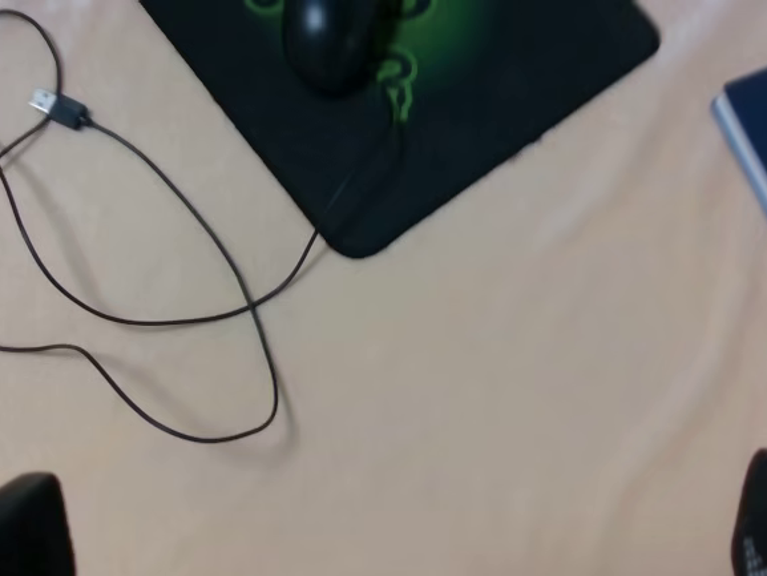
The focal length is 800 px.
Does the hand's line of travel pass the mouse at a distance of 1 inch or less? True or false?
false
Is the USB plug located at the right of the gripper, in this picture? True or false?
false
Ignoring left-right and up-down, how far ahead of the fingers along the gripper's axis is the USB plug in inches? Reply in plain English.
To be level with the USB plug, the gripper must still advance 14.6 inches.
